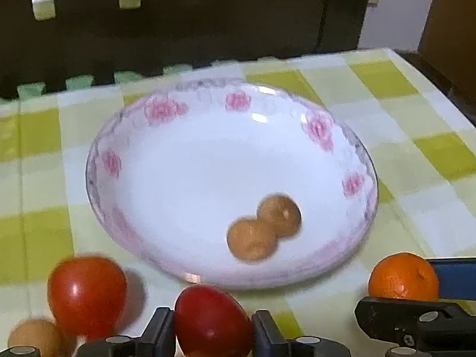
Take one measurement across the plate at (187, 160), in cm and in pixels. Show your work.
Actual size ≈ 17.9 cm
Edge pixels: (87, 161), (376, 206)
Size in pixels = √((376 - 87)² + (206 - 161)²) = 292 px
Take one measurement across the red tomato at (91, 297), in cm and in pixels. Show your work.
Actual size ≈ 3.9 cm
Edge pixels: (47, 297), (126, 297)
Size in pixels = 126 - 47 = 79 px
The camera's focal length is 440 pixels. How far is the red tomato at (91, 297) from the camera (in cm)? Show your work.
Distance from the camera = focal length × actual size / size in pixels = 440 × 3.9 / 79 = 21.7 cm
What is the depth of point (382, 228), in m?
0.287
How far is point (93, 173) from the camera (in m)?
0.260
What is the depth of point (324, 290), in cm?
25.3
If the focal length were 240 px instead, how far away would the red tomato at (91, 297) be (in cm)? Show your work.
Distance from the camera = focal length × actual size / size in pixels = 240 × 3.9 / 79 = 11.8 cm
